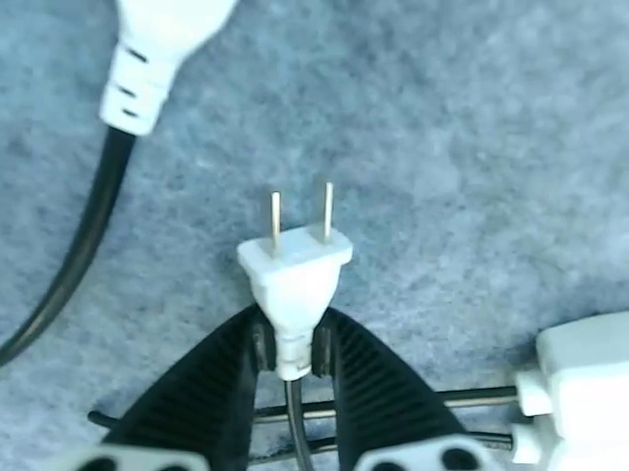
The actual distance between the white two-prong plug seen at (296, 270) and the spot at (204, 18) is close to 55 mm.
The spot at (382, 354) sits 105 mm from the camera.
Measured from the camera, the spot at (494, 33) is 96 mm away.
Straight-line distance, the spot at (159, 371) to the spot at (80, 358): 23 mm.
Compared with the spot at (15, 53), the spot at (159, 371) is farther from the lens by 45 mm.
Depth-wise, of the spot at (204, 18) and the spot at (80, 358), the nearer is the spot at (204, 18).
